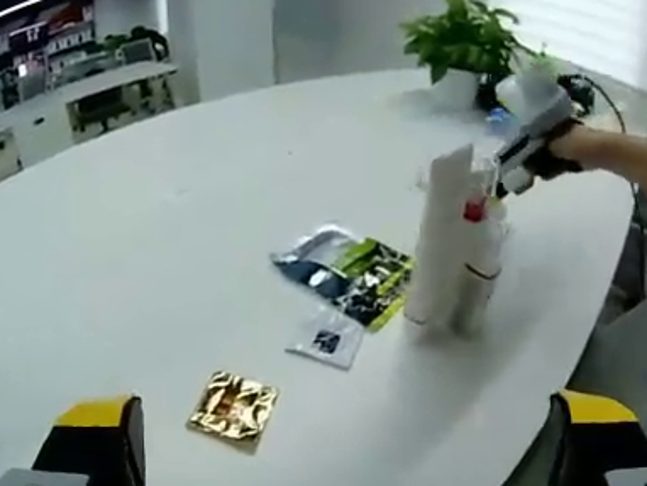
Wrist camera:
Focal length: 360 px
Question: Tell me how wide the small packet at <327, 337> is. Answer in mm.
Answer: 59 millimeters

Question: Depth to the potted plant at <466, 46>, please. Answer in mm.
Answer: 805 millimeters

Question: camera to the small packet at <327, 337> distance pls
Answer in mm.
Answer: 334 millimeters

